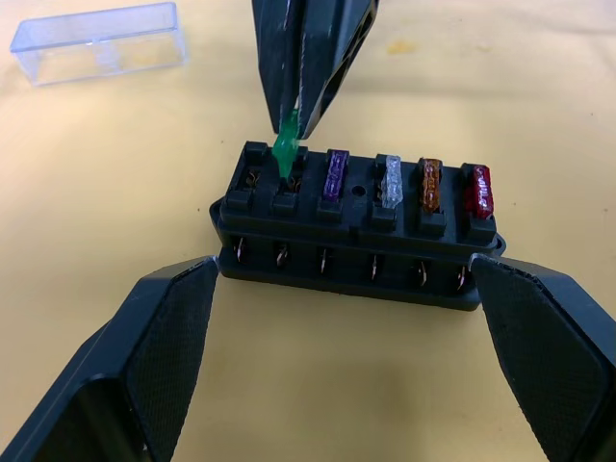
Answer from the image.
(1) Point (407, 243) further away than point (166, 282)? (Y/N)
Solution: Y
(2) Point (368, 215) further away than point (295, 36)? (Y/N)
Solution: Y
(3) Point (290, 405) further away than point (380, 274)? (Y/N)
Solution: N
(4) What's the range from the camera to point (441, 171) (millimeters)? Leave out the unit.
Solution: 132
